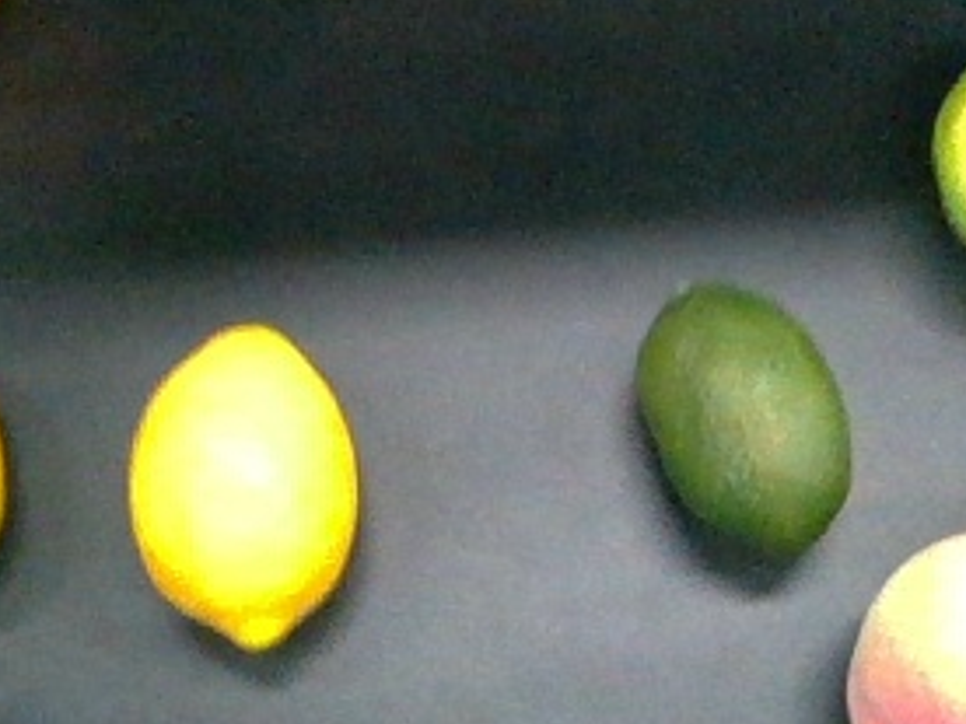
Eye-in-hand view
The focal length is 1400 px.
A pointer held at the black shelf tier should indicate the dark green fruit near <743, 407>. Which way in the image does it aim horizontally, left or right? Return JSON.
Answer:
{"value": "right"}
If a person described the dark green fruit near <743, 407> as being to the left of the black shelf tier here, did they get it right? Return JSON.
Answer:
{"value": "no"}
